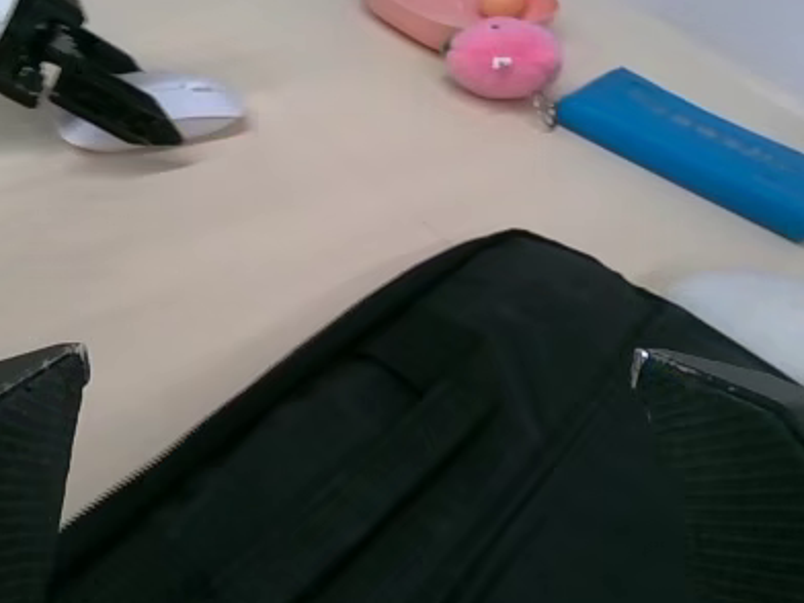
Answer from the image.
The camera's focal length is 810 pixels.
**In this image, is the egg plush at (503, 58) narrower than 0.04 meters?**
No.

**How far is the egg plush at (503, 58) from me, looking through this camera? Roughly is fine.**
0.53 meters.

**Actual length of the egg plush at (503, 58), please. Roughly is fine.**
0.08 meters.

